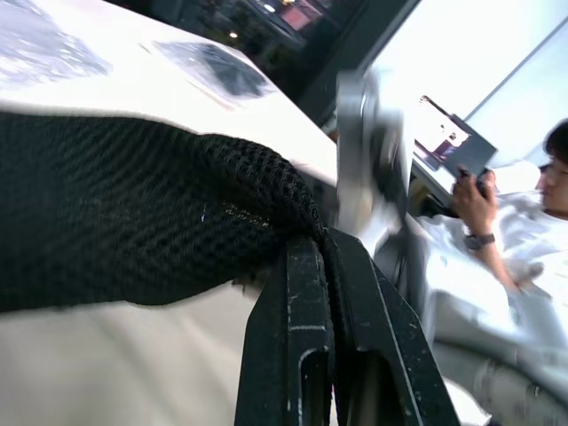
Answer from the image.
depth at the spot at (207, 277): 8.9 cm.
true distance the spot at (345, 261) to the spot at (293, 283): 1.4 cm.
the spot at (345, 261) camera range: 7.4 cm.
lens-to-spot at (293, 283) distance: 6.6 cm.
